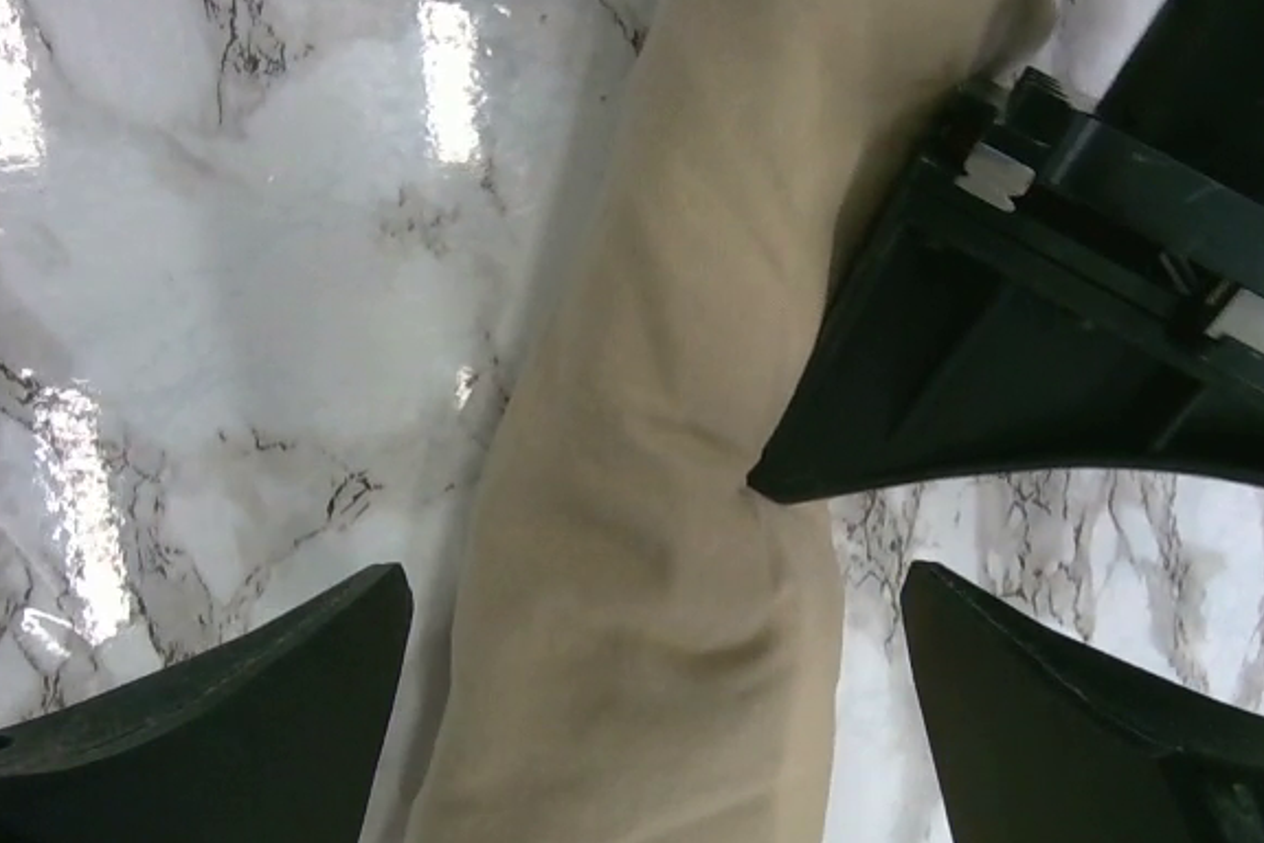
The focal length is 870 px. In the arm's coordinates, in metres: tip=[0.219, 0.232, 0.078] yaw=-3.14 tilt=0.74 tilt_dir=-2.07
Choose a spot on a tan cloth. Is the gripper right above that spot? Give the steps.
Tan cloth: pixel (617, 826)
Going straight down, the gripper lands at: (618, 552)
Offset right in the picture ≈ -0.006 m
Offset up in the picture ≈ -0.053 m
Picture right, in the arm's axes = (cos(yaw), sin(yaw)) = (cos(-3.14), sin(-3.14)) = (-1.000, -0.002)
Picture up, in the arm's axes = (-sin(yaw), cos(yaw)) = (0.002, -1.000)
Move = offset right * picture right + offset up * picture up = -0.006 * (-1.000, -0.002) + (-0.053) * (0.002, -1.000) = (0.006, 0.053) m
New position = tip + move = (0.219, 0.232) + (0.006, 0.053) = (0.225, 0.285) m
Distance to move = sqrt(0.006^2 + 0.053^2) = 0.053 m
Lined up (within 0.02 m)? 0.053 >= 0.02, so no
